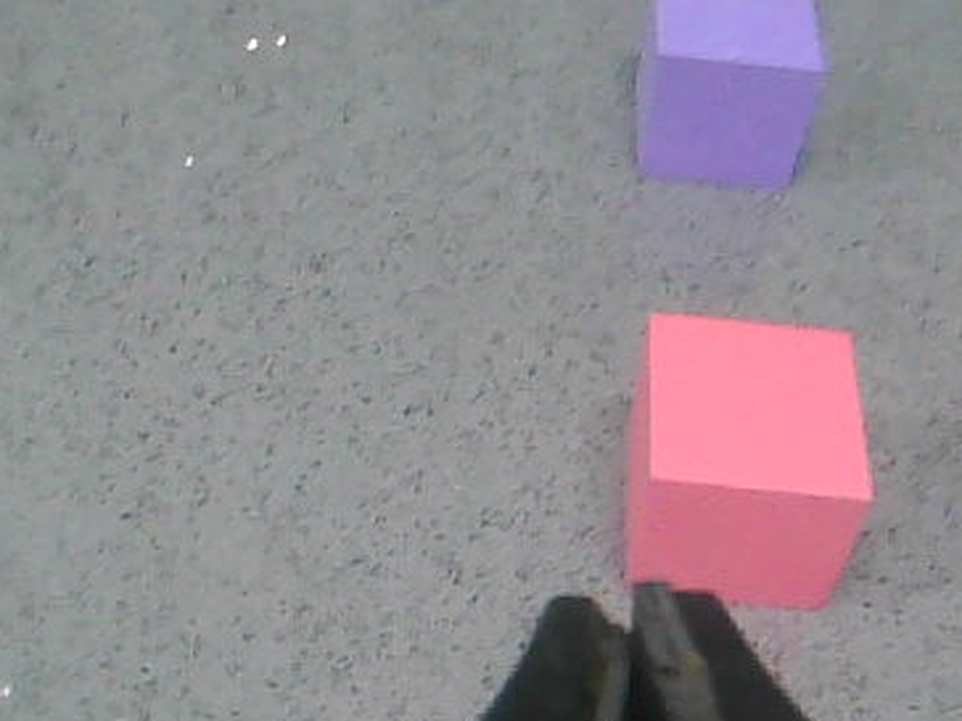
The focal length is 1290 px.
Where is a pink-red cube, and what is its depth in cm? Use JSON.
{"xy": [749, 463], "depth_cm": 34.7}
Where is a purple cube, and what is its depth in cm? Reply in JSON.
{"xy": [733, 54], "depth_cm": 47.0}
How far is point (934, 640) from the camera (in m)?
0.391
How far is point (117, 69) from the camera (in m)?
0.510
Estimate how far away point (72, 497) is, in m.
0.383
